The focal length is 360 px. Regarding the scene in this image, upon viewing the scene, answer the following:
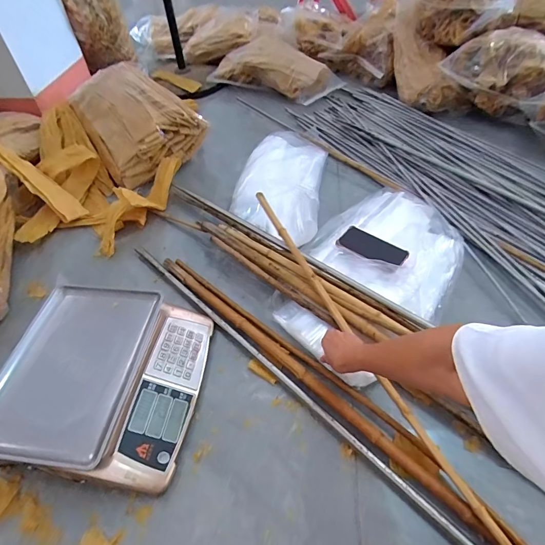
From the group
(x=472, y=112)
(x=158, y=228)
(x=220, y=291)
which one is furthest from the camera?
(x=472, y=112)

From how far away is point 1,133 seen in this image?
1067mm

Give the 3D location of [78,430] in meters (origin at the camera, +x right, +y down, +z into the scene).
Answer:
(-0.323, 0.263, 0.598)

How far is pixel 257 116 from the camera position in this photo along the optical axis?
4.718 ft

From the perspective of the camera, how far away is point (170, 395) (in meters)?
0.658

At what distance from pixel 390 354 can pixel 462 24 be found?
4.297ft

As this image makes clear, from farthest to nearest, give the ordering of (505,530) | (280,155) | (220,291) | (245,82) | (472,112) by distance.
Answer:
1. (245,82)
2. (472,112)
3. (280,155)
4. (220,291)
5. (505,530)

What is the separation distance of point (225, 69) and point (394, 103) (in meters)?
0.759

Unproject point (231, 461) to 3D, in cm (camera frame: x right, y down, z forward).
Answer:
(-7.0, 32.5, 61.8)

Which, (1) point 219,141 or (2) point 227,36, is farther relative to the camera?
(2) point 227,36

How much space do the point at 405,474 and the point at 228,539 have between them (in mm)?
298

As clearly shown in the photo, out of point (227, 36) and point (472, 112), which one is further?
point (227, 36)

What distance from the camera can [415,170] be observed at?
3.645ft

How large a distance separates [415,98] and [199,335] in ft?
3.831

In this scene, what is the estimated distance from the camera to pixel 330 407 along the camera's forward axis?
2.160 ft

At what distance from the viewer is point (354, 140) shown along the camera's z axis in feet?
4.069

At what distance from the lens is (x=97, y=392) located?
25.00 inches

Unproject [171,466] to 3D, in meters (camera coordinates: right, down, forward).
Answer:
(-0.168, 0.322, 0.595)

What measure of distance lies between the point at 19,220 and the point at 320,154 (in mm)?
913

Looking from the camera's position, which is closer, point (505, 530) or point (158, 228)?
point (505, 530)

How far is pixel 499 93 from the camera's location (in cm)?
121.0

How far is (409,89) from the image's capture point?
1362 millimetres

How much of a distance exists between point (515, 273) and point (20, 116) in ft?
4.826
